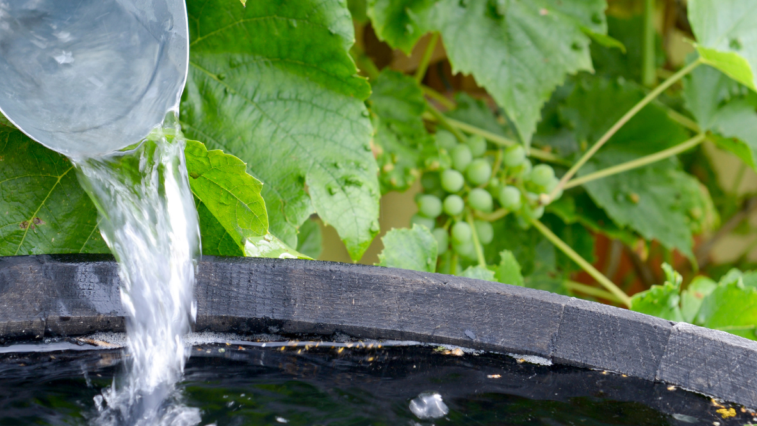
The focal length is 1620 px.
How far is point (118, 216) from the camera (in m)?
0.53
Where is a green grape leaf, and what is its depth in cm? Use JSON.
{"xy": [285, 94], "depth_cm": 58.3}
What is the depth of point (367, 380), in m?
0.49
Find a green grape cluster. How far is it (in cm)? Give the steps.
Pixel: (478, 193)
Edges: (415, 225), (542, 163)
Span in pixels = sqrt((542 - 415)^2 + (225 - 163)^2) = 141 px
Actual span: about 6.5 cm
Distance from the camera = focal length * actual span / span in pixels = 1620 * 6.5 / 141 = 74.7 cm
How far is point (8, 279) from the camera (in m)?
0.49
